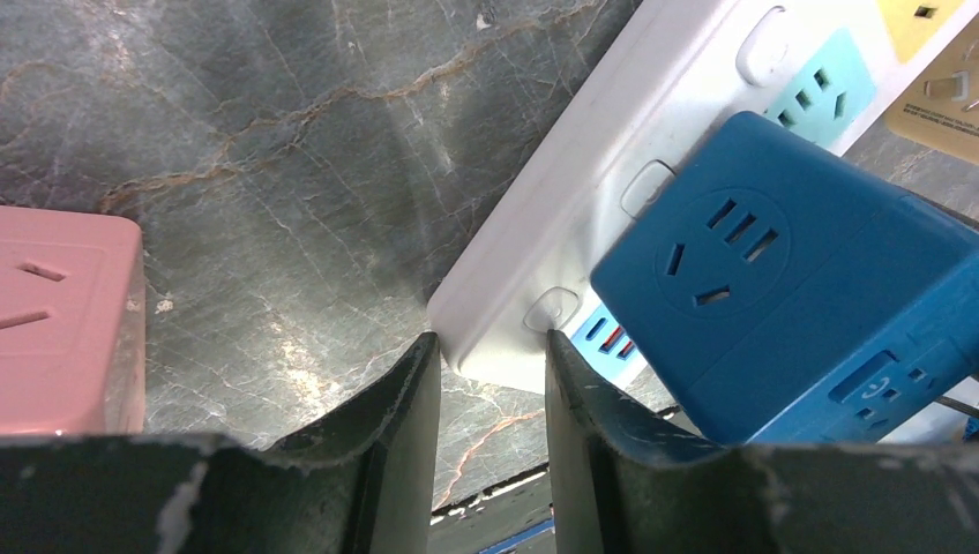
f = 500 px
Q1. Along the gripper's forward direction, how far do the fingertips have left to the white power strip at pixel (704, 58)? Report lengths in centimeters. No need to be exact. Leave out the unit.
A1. 3

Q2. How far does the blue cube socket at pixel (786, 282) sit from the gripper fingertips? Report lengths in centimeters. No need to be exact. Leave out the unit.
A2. 8

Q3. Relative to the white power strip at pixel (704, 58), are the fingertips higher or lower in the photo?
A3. lower

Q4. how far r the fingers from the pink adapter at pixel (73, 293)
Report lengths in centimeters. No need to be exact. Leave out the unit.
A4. 10

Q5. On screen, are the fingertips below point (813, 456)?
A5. no

